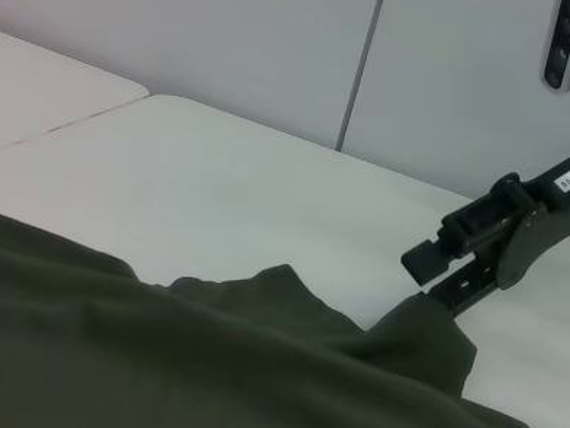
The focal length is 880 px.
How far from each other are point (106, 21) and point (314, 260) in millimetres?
403

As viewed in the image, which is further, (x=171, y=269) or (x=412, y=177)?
(x=412, y=177)

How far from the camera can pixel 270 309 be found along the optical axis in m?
0.50

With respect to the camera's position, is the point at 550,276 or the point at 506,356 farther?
the point at 550,276

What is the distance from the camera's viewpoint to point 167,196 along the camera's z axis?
24.75 inches

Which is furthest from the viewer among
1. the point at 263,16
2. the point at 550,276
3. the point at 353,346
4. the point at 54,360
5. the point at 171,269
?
the point at 263,16

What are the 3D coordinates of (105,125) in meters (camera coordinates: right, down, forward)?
(-0.146, -0.072, 0.730)

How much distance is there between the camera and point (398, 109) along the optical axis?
0.81 metres

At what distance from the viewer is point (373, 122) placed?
81.6 cm

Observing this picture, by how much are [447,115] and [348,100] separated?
93 mm

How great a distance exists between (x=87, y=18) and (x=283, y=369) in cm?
54.9

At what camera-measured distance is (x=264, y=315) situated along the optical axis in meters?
0.49

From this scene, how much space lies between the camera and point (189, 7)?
0.84m

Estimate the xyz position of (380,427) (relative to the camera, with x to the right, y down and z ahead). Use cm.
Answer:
(4.5, 10.0, 41.8)

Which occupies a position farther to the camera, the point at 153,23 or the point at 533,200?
the point at 153,23

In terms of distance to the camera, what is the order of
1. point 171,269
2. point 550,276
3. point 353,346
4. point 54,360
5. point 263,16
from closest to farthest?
point 54,360 < point 353,346 < point 171,269 < point 550,276 < point 263,16

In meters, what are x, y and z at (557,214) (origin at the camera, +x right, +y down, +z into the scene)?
(0.152, 0.000, 0.486)

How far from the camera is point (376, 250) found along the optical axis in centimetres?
63.4

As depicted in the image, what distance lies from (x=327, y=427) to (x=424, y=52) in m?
0.45

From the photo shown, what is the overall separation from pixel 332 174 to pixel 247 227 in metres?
0.16

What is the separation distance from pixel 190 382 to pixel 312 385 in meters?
0.06

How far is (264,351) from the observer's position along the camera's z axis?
0.44 m

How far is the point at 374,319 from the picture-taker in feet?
1.76
